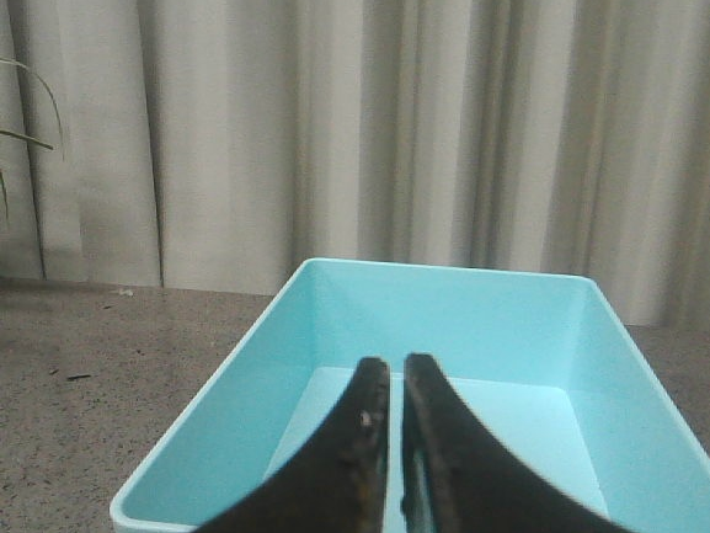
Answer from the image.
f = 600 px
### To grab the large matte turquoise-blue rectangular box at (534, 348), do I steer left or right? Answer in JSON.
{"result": "right"}

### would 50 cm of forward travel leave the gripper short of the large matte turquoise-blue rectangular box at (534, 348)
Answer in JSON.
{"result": false}

